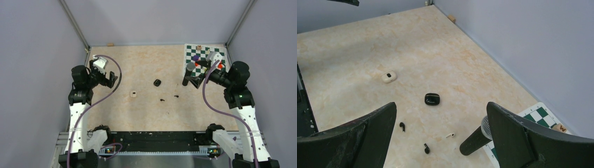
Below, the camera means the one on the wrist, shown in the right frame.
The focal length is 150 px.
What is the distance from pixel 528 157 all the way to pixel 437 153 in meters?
0.410

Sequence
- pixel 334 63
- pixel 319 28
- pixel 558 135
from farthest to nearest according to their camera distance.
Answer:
pixel 319 28 > pixel 334 63 > pixel 558 135

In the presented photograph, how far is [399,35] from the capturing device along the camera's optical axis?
2.336ft

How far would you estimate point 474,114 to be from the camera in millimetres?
539

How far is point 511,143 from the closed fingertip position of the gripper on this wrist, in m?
0.072

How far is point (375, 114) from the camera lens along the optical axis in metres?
0.107

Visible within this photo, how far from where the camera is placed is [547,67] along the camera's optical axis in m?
0.564

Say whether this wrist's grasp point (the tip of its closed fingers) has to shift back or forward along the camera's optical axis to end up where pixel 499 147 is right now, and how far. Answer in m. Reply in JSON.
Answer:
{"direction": "back", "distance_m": 0.033}

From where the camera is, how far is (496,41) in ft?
2.290

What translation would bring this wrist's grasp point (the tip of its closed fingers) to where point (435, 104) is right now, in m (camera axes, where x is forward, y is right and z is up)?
(0.375, -0.032, -0.048)

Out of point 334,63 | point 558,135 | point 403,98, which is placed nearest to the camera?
point 558,135

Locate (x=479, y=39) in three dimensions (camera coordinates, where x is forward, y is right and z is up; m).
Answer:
(0.773, 0.176, 0.232)

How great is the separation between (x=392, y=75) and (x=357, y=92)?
128mm

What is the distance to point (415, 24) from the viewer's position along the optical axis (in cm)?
77.7

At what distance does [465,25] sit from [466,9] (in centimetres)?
8.3

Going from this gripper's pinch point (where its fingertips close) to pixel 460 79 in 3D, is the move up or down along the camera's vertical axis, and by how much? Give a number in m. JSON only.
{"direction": "up", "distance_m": 0.044}

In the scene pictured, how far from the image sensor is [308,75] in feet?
1.713

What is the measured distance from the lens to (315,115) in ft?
1.480

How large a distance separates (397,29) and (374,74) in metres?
0.293

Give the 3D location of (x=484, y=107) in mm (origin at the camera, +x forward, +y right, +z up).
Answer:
(560, 141, -83)

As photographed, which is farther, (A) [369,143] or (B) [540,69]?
(B) [540,69]

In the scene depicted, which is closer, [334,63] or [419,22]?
[334,63]

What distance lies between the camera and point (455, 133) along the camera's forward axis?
0.490 metres

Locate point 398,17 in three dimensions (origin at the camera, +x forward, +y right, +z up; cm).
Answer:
(79.3, -25.0, 35.7)

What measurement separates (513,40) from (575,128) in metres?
0.410

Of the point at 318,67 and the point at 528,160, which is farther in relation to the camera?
the point at 318,67

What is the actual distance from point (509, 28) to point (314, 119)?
29.84 inches
